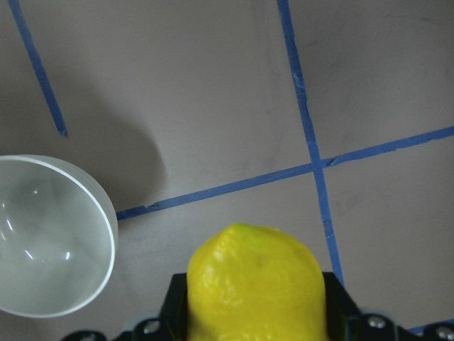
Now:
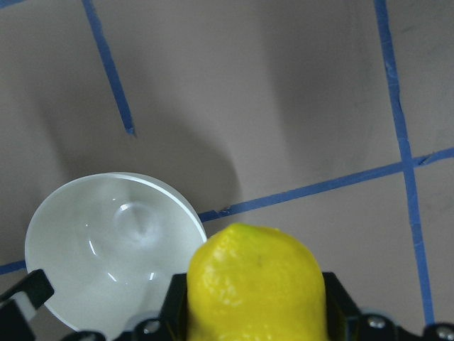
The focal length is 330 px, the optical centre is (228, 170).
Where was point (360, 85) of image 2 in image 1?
[271, 94]
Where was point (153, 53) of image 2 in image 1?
[81, 62]
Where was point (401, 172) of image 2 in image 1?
[312, 173]
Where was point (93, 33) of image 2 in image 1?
[24, 42]
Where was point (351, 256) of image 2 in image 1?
hidden
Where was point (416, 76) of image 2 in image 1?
[321, 86]
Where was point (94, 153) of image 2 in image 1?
[30, 153]
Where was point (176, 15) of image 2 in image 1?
[101, 27]
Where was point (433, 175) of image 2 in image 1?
[340, 175]
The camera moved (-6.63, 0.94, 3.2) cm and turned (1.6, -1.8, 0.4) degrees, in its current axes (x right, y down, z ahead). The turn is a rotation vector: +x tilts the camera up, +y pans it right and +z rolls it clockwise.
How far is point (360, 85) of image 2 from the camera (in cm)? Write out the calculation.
Match in image 1: (271, 94)
Lens distortion: small
Without the rotation = (271, 94) rotated by (-1.6, 1.8, -0.4) degrees = (281, 103)
Parallax in x = 281 - 360 = -79 px
Pixels from centre = 281 - 228 = 53 px
Depth = (focal length × move right - pixels from centre × move ahead) / parallax = (330 × (-6.63) - 53 × 3.2) / (-79) = (-2187.9 - 169.6) / (-79) = -2357.5 / (-79) = 29.8 cm
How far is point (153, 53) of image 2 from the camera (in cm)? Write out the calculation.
Match in image 1: (81, 62)
Lens distortion: small
Without the rotation = (81, 62) rotated by (-1.6, 1.8, -0.4) degrees = (94, 74)
Parallax in x = 94 - 153 = -59 px
Pixels from centre = 94 - 228 = -134 px
Depth = (focal length × move right - pixels from centre × move ahead) / parallax = (330 × (-6.63) - (-134) × 3.2) / (-59) = (-2187.9 - (-428.8)) / (-59) = -1759.1 / (-59) = 29.8 cm
